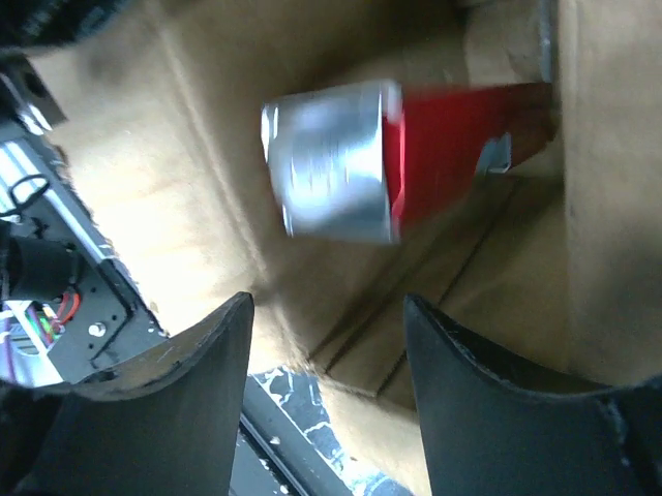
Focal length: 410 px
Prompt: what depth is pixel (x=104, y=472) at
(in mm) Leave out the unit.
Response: 58

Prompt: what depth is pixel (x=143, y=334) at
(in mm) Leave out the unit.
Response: 396

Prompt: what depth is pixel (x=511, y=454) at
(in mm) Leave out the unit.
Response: 63

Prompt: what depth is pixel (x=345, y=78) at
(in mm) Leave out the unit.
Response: 165

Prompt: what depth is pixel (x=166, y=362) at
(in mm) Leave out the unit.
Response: 85

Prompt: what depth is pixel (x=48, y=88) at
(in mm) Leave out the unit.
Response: 107

